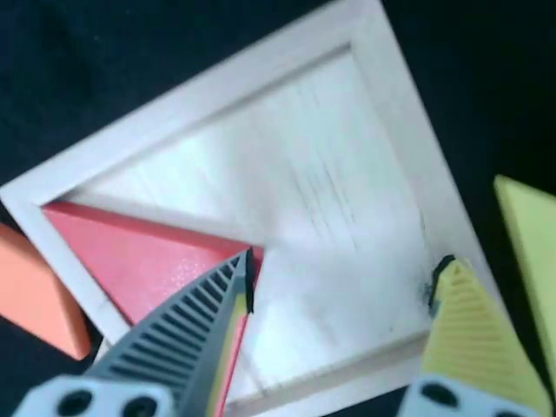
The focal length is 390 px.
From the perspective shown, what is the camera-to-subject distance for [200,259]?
0.400ft

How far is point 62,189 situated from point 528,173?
0.440 ft

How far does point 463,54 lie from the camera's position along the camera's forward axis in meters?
0.105

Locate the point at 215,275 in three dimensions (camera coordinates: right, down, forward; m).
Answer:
(-0.015, 0.020, 0.111)

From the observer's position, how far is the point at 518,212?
0.367 feet

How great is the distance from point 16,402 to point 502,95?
193mm

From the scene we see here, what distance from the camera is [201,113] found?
104 millimetres

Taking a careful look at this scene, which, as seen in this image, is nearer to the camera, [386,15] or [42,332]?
[386,15]

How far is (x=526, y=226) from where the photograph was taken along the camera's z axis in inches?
4.47

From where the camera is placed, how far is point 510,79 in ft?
0.349

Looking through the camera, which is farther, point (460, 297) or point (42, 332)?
point (42, 332)

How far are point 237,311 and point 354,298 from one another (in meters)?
0.041

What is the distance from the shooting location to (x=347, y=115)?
108mm

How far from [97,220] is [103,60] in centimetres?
4.6

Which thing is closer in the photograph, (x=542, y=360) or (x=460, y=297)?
(x=460, y=297)

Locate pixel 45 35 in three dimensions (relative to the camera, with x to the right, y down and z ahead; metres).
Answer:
(-0.059, -0.045, 0.105)

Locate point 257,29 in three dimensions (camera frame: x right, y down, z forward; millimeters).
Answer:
(-3, -45, 103)

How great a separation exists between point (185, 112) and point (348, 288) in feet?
0.246

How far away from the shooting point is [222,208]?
0.121 metres

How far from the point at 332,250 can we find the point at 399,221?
0.072 feet

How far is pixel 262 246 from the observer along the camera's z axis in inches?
4.91
